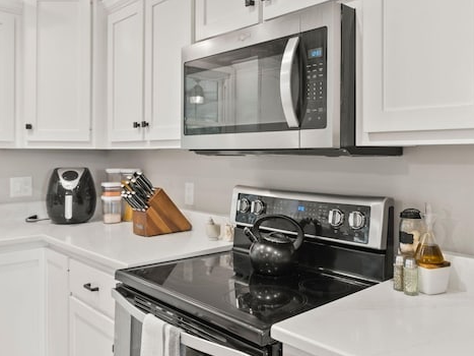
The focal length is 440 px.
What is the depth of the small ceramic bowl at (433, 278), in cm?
127.1
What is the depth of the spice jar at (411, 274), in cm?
127.1
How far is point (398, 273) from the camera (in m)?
1.308
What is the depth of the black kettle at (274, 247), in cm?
146.1
